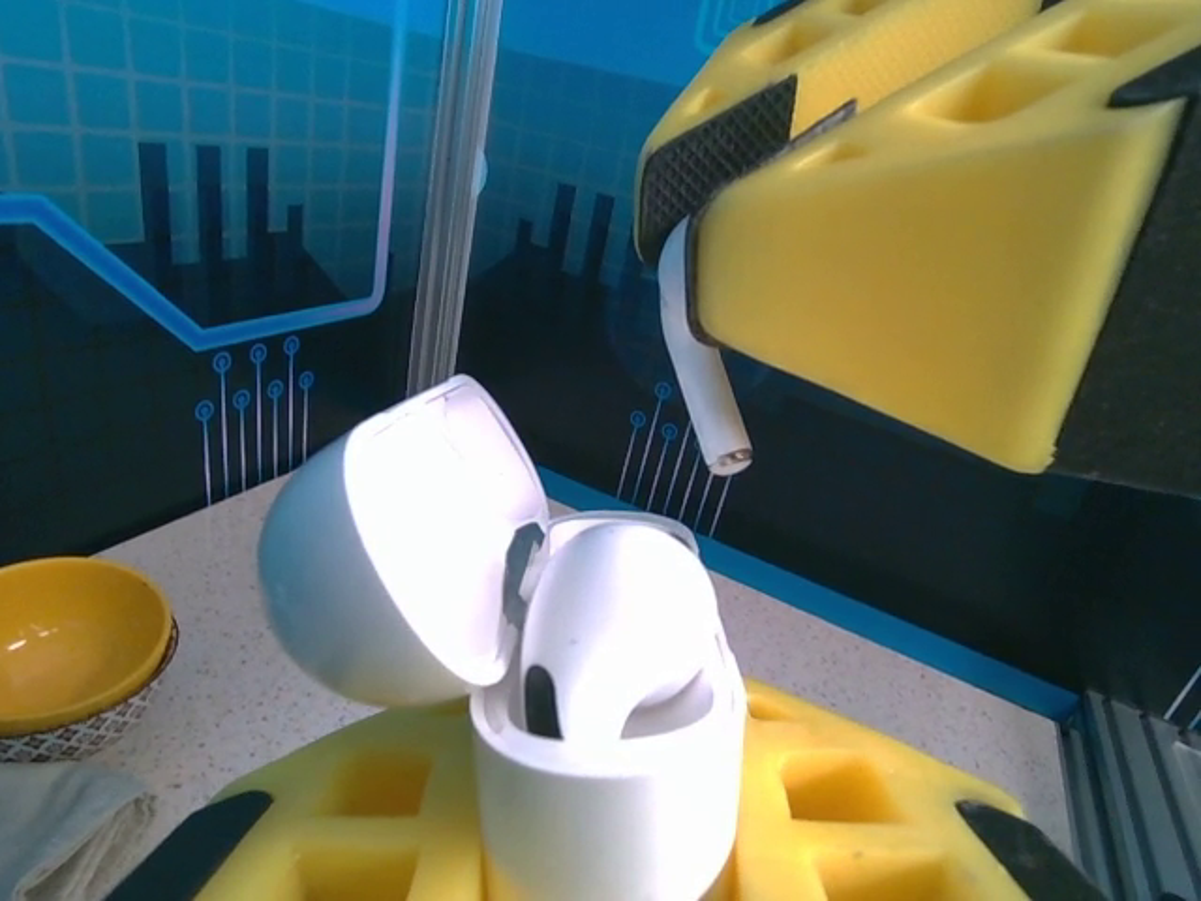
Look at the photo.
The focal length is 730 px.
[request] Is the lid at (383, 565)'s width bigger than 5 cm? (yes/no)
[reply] no
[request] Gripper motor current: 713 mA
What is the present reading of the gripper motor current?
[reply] The gripper motor current is 713 mA.
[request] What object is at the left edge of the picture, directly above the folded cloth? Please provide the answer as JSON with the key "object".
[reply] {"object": "yellow bowl"}
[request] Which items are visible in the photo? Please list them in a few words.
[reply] Earbud case, earbuds, bowls, cloth, yellow gripper fingers.
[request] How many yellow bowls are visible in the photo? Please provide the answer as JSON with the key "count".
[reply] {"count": 1}
